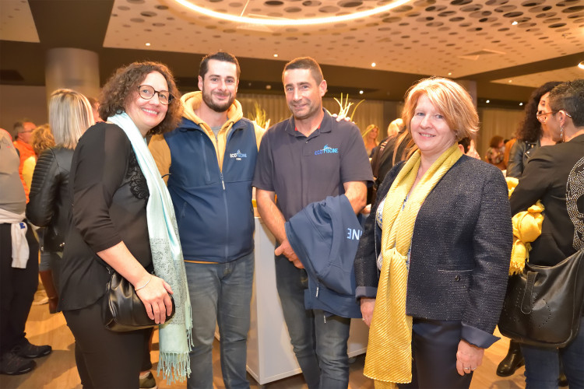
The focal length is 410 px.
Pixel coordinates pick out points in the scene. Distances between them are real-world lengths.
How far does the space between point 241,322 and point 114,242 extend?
94cm

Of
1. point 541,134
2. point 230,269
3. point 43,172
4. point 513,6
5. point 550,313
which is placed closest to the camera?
point 550,313

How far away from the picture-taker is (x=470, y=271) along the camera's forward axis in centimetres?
137

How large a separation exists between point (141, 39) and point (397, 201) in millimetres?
6829

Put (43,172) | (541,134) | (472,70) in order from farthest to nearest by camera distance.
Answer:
(472,70) → (541,134) → (43,172)

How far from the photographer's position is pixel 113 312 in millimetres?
1314

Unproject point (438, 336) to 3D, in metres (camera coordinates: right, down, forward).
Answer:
(0.50, 0.49, 1.40)

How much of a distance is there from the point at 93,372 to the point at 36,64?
9.39 m

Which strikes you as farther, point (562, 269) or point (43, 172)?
point (43, 172)

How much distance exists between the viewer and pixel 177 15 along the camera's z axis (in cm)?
581

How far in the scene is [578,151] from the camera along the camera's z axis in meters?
1.70

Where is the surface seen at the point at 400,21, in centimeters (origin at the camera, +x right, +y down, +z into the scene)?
(171, -273, 640)

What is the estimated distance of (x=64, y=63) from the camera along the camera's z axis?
23.7ft

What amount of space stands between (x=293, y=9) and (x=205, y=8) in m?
1.27

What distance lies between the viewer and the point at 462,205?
52.5 inches

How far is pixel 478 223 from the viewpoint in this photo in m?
1.32

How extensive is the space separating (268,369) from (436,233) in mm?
1596

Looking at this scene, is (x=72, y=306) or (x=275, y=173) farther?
(x=275, y=173)

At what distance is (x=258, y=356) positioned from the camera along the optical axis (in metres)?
2.46

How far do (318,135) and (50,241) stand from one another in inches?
77.3

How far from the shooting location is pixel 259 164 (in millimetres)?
2072

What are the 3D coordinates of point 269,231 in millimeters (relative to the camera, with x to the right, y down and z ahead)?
(-135, 218, 2391)
